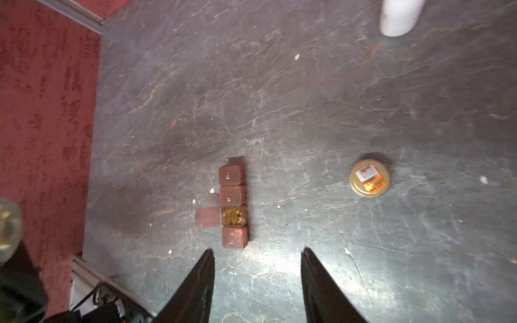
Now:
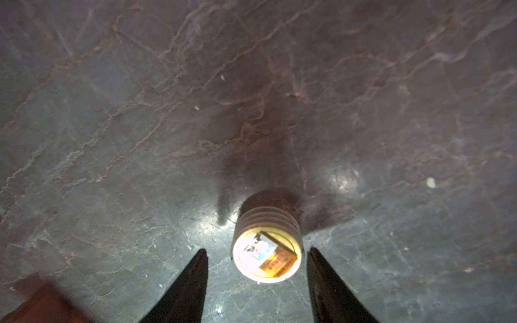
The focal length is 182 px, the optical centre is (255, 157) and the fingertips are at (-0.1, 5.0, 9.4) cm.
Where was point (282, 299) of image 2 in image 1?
[360, 225]
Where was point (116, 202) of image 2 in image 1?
[303, 135]
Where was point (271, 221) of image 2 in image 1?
[377, 163]
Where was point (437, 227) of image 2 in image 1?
[487, 213]
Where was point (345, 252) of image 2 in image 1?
[414, 206]
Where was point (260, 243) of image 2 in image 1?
[368, 169]
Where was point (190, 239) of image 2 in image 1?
[326, 164]
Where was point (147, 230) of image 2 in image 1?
[307, 153]
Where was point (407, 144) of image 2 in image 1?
[469, 152]
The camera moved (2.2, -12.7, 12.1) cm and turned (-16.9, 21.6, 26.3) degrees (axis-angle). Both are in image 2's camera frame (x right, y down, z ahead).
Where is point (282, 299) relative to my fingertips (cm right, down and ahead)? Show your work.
In image 1: (360, 225)
Lens distortion: small
With the camera's turn undone = (360, 225) rotated by (16.9, -21.6, -26.3) degrees = (286, 134)
Shift in y = 134 - 299 = -165 px
Pixels from centre = 134 - 157 = -23 px
Depth = (focal length * move down - pixels from centre * move ahead) / shift = (182 * (-12.7) - (-23) * 12.1) / (-165) = (-2311.4 - (-278.3)) / (-165) = -2033.1 / (-165) = 12.3 cm
Right of the camera ~ 1.8 cm
Down from the camera ~ 9.1 cm
Offset = (right, down, depth) - fingertips = (1.8, 9.1, 12.3) - (-0.1, 5.0, 9.4) = (1.9, 4.1, 2.9) cm
Between the fingers? no
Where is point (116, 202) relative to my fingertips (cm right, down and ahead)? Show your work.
In image 1: (303, 135)
Lens distortion: small
With the camera's turn undone = (303, 135) rotated by (16.9, -21.6, -26.3) degrees = (207, 74)
Shift in y = 74 - 202 = -128 px
Pixels from centre = 74 - 157 = -83 px
Depth = (focal length * move down - pixels from centre * move ahead) / shift = (182 * (-12.7) - (-83) * 12.1) / (-128) = (-2311.4 - (-1004.3)) / (-128) = -1307.1 / (-128) = 10.2 cm
Right of the camera = (x - centre x) * depth / focal length = (116 - 255) * 10.2 / 182 = -7.8 cm
Down from the camera = (y - centre y) * depth / focal length = (202 - 157) * 10.2 / 182 = 2.5 cm
Offset = (right, down, depth) - fingertips = (-7.8, 2.5, 10.2) - (-0.1, 5.0, 9.4) = (-7.7, -2.5, 0.8) cm
Between the fingers? no
